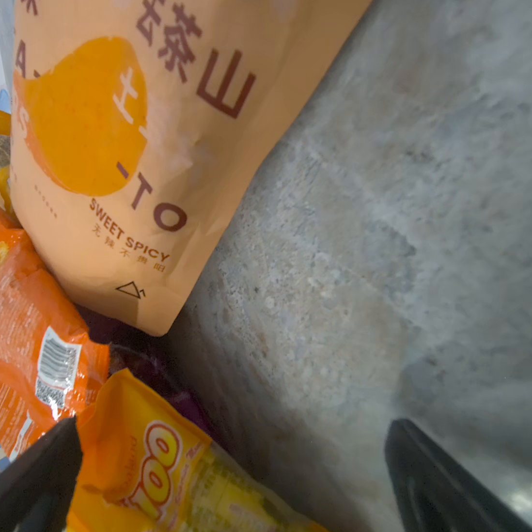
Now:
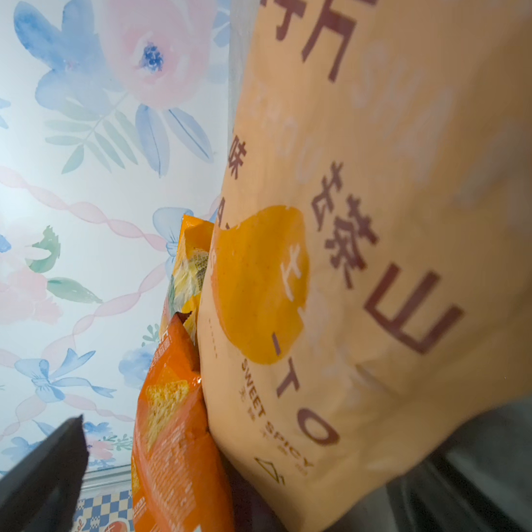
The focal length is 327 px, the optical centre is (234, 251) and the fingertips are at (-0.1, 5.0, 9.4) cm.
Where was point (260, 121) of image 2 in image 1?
out of view
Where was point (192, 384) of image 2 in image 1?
[11, 242]
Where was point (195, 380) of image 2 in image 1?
[15, 236]
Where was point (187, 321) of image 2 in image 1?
out of view
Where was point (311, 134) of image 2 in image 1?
out of view
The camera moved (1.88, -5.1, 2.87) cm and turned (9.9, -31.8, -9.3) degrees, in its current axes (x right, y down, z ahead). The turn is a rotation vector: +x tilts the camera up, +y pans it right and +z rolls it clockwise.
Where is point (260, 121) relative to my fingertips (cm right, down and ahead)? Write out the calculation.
Match in image 1: out of view, so can't triangulate
Estimated depth ≈ 10.8 cm
Right of the camera ≈ 0.9 cm
Down from the camera ≈ -4.0 cm
Offset = (right, down, depth) − fingertips = (0.9, -4.0, 10.8) − (-0.1, 5.0, 9.4) = (1.0, -9.0, 1.4) cm
Between the fingers? no
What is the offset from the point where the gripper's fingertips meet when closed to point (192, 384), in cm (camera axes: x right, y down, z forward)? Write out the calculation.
Match in image 1: (11, 242)
Lens distortion: small, but non-square pixels can throw off triangulation
Estimated depth ≈ 17.9 cm
Right of the camera ≈ -2.3 cm
Down from the camera ≈ 6.8 cm
Offset = (right, down, depth) − fingertips = (-2.3, 6.8, 17.9) − (-0.1, 5.0, 9.4) = (-2.2, 1.8, 8.5) cm
Between the fingers? no
